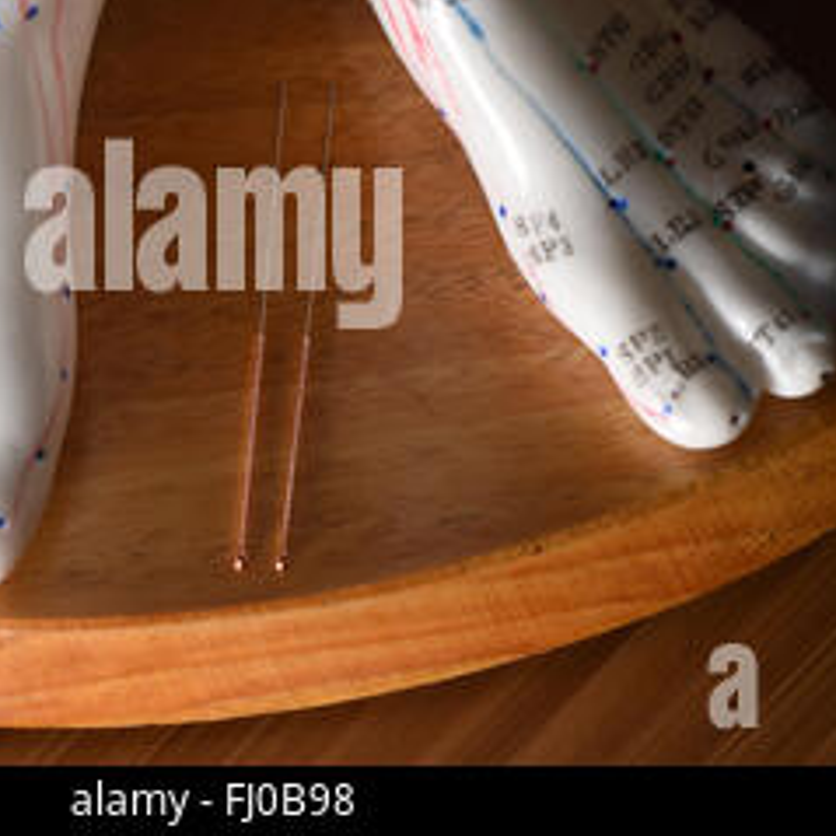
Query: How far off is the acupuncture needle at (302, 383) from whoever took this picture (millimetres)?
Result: 370 millimetres.
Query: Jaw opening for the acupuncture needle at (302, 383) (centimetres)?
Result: I'd estimate 0.1 centimetres.
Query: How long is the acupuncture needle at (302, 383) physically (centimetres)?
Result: 5.0 centimetres, roughly.
